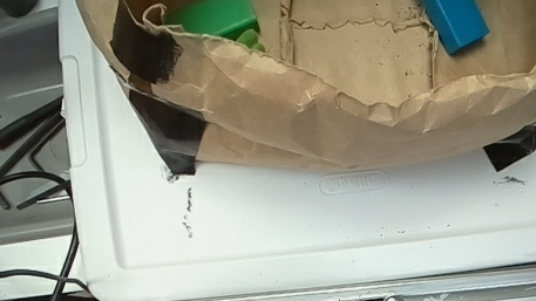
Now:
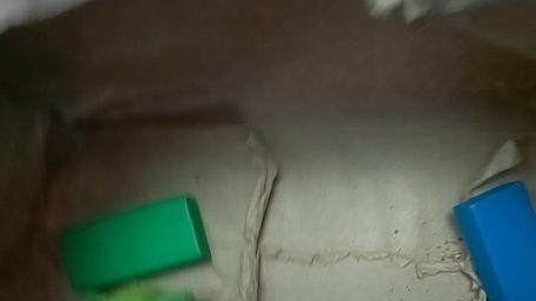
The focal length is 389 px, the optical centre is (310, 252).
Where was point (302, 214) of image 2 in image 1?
out of view
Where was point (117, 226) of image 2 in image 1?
[198, 12]
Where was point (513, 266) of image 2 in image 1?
[451, 7]
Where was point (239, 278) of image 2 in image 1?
[279, 41]
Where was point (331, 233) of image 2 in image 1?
[335, 7]
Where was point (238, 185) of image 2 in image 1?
out of view
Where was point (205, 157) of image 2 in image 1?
out of view
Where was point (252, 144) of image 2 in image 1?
out of view
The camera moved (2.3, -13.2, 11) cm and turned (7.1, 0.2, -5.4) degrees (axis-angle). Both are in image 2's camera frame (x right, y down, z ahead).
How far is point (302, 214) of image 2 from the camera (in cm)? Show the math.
Same point in image 1: out of view, so can't triangulate
Depth ≈ 18.6 cm
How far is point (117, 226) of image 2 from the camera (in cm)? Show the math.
Same point in image 1: (198, 12)
Lens distortion: too large to triangulate
Depth ≈ 17.6 cm
